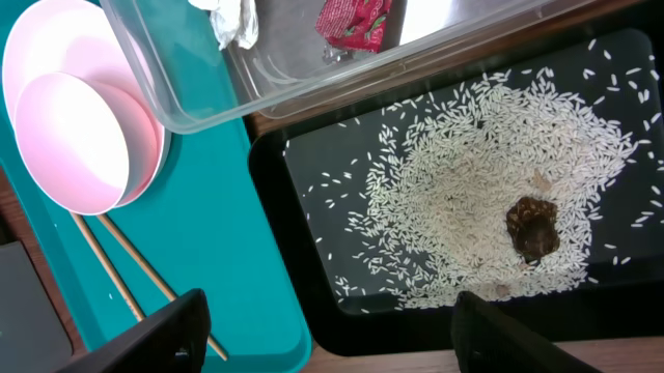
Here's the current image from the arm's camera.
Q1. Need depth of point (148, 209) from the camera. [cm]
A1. 33.8 cm

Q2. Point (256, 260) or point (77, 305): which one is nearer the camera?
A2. point (256, 260)

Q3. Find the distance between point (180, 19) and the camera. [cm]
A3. 21.5 cm

